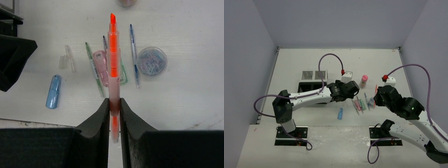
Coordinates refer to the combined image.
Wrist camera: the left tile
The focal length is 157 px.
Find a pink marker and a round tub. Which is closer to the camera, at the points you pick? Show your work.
Pink marker: at (101, 67), depth ≈ 36.4 cm
Round tub: at (153, 60), depth ≈ 31.0 cm
Compare the depths: 31.0 < 36.4
Answer: round tub
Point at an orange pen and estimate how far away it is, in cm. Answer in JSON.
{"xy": [114, 70], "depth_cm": 12.0}
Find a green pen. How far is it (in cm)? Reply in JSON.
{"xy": [94, 70], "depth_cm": 37.3}
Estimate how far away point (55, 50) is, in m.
0.395
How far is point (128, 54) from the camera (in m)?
0.363
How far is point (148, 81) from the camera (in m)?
0.357
